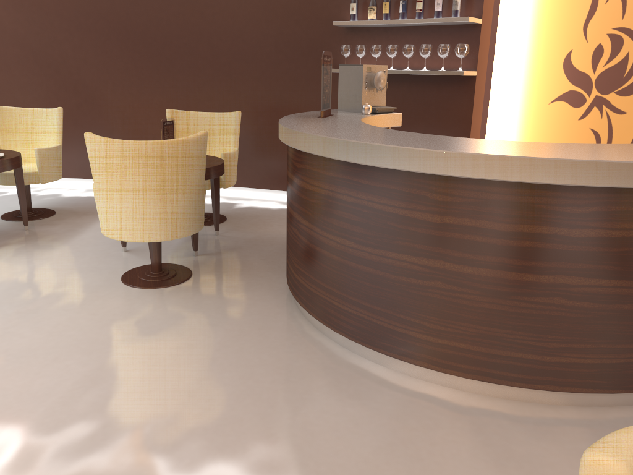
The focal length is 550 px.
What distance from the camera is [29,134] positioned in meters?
5.39

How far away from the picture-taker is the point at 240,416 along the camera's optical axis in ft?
7.56

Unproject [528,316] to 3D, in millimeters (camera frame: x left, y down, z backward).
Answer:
(-888, 333, -2298)

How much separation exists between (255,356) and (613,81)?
3.88m

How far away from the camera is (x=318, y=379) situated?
2.59m

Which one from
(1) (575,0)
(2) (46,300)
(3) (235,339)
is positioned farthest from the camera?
(1) (575,0)

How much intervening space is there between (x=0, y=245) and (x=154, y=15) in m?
2.98

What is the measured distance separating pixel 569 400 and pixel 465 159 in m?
1.18

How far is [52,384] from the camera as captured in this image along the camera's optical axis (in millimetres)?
2509

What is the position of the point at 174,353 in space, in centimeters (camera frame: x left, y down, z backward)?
(73, 59, -280)

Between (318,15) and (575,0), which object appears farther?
(318,15)

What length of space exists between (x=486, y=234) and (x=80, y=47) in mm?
5490

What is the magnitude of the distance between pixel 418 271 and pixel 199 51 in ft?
14.5

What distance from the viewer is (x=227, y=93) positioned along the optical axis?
5970 millimetres

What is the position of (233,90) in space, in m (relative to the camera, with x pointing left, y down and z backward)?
(0.89, -1.59, -5.94)

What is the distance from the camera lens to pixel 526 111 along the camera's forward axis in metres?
5.27

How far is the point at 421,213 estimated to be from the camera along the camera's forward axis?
2362mm

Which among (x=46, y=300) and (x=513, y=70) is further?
(x=513, y=70)

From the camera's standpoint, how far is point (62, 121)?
516 centimetres

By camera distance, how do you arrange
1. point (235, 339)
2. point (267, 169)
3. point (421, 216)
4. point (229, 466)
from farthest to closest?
1. point (267, 169)
2. point (235, 339)
3. point (421, 216)
4. point (229, 466)

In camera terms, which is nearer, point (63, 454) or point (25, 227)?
point (63, 454)

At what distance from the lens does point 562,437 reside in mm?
2214

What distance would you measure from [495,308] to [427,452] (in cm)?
66
